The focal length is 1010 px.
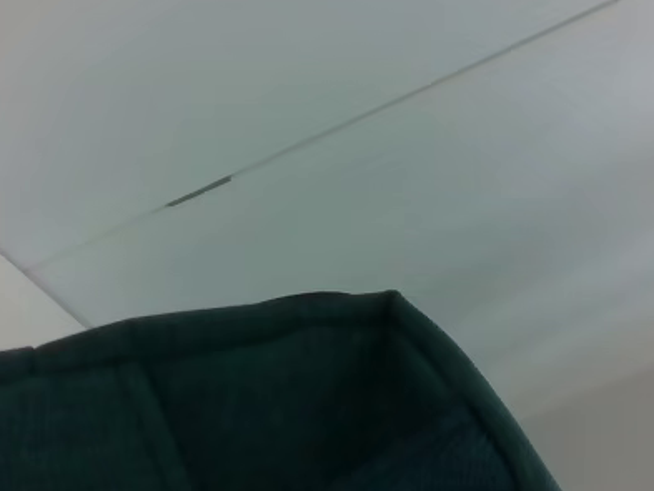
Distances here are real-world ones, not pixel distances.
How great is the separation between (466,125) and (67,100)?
0.293 metres

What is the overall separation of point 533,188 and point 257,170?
0.940 feet

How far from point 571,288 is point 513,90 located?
46.8cm

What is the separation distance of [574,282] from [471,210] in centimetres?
31.5

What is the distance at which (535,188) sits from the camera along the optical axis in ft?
2.738

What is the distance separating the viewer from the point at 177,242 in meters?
0.677

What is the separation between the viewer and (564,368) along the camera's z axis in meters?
1.418

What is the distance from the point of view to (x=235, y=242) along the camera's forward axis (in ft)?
2.326

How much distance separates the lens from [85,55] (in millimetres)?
490

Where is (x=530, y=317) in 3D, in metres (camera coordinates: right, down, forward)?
(0.225, 0.080, 1.137)

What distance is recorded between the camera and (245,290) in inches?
30.75

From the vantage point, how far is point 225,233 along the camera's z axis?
0.692 meters

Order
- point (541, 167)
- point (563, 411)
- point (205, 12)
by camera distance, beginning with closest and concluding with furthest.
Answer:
point (205, 12), point (541, 167), point (563, 411)

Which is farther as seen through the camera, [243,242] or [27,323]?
[243,242]

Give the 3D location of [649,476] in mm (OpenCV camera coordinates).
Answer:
(503, 363, 1607)

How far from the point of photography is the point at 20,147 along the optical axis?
0.528 meters

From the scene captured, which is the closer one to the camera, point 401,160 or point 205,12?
point 205,12

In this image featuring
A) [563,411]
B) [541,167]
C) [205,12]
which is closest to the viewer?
[205,12]

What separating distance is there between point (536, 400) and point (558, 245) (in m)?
0.600

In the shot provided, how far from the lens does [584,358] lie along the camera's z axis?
1405 mm

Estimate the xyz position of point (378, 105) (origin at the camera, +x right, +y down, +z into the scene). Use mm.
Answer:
(32, -86, 631)

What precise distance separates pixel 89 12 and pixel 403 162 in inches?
11.57

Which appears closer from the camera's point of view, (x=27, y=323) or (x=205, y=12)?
(x=205, y=12)
